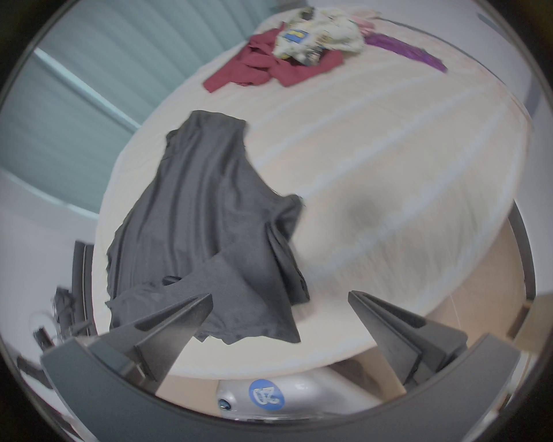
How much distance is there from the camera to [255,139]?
21.2 centimetres

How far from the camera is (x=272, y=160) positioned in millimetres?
189

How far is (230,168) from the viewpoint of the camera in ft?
0.670

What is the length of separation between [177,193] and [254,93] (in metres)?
0.258

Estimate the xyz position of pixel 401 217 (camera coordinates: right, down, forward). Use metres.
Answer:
(0.121, -0.004, 0.119)

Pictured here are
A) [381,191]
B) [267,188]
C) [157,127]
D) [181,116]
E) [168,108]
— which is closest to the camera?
[381,191]

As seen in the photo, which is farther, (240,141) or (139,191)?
(139,191)

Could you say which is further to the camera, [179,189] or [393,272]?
[179,189]

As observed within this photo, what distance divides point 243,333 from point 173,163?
340mm

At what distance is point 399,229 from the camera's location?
117 millimetres

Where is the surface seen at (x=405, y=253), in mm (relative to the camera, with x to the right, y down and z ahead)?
(120, 29, 110)

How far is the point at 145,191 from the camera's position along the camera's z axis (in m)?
0.305

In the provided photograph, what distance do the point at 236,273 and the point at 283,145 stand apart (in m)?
0.170

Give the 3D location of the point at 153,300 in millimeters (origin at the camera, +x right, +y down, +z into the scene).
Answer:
(-209, 134, 190)

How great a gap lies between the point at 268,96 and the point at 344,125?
17.2 cm

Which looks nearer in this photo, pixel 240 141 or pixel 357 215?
pixel 357 215

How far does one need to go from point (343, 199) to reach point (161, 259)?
28.3 centimetres

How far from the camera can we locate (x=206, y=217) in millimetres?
189

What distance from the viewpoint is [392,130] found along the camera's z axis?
0.141 meters

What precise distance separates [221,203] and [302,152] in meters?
0.125

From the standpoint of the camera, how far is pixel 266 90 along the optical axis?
0.247 meters

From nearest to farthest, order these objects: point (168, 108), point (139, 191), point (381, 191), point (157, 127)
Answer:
point (381, 191), point (139, 191), point (157, 127), point (168, 108)

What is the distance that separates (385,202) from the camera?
0.418 feet
